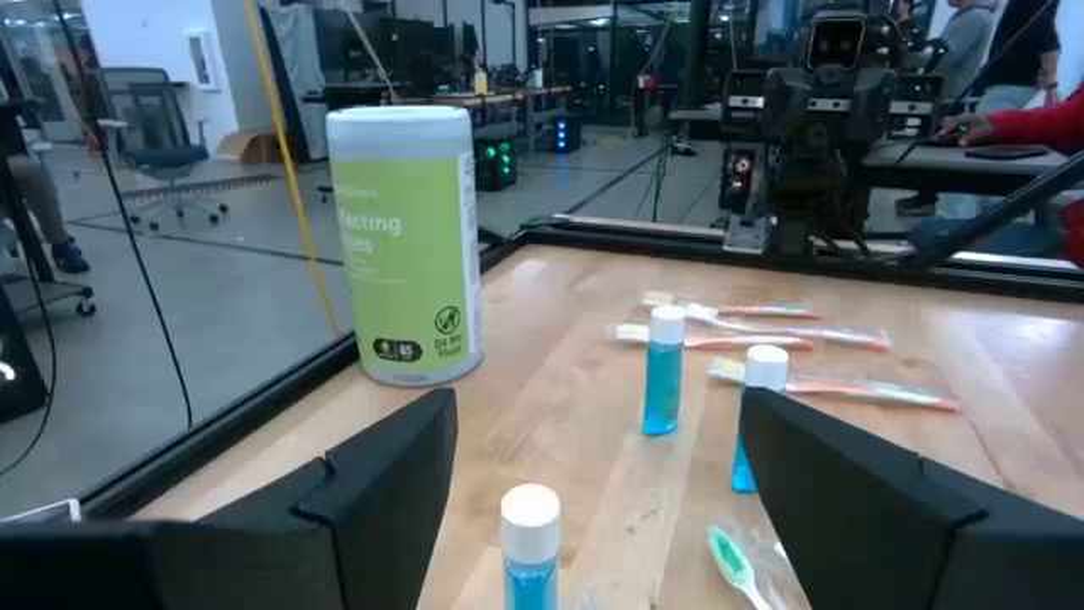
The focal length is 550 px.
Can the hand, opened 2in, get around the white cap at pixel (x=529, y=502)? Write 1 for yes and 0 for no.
1
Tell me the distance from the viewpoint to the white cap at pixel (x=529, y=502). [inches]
8.1
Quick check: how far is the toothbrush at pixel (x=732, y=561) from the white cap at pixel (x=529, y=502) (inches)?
5.3
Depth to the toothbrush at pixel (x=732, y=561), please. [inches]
10.9
